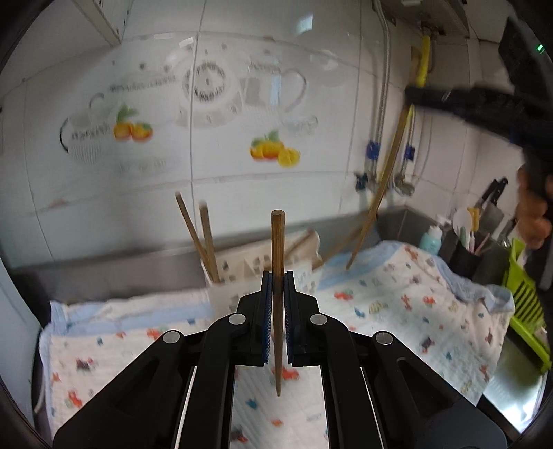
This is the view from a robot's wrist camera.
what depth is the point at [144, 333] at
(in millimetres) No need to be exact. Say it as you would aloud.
Two hundred eighty-five millimetres
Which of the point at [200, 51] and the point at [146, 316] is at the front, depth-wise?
The point at [200, 51]
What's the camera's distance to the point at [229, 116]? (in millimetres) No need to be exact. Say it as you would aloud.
Three hundred two millimetres
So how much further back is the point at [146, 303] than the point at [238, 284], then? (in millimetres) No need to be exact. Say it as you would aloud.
Sixty-seven millimetres
